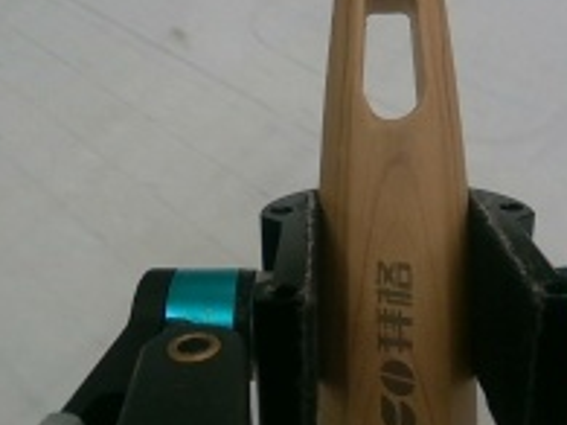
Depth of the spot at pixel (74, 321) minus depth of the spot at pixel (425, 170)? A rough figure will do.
110 mm

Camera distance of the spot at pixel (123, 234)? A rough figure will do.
220 mm

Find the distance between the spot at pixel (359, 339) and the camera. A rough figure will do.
87 mm

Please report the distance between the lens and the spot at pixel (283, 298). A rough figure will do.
73 mm

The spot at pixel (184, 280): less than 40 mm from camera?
no

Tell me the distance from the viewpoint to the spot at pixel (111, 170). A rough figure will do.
240 mm

